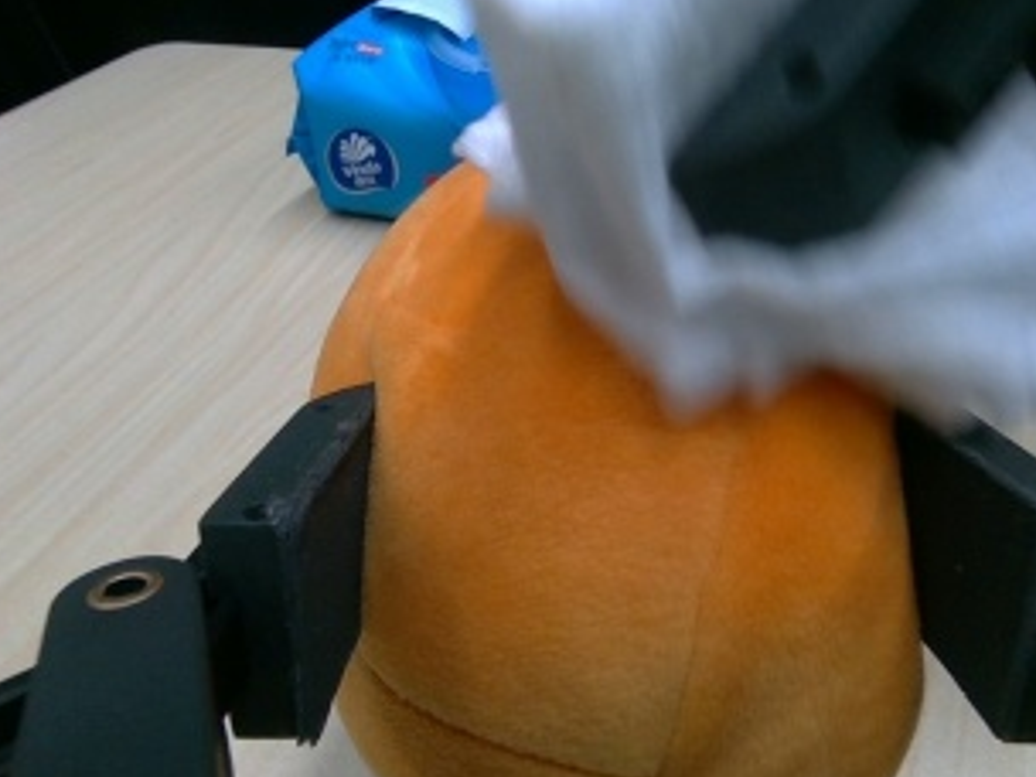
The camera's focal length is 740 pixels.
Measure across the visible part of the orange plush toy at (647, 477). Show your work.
True size ≈ 5.6 cm
Opposite edges: (373, 477), (897, 477)
Apparent size = 897 − 373 = 524 px
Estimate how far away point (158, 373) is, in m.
0.266
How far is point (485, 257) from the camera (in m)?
0.080
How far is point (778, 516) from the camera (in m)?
0.070
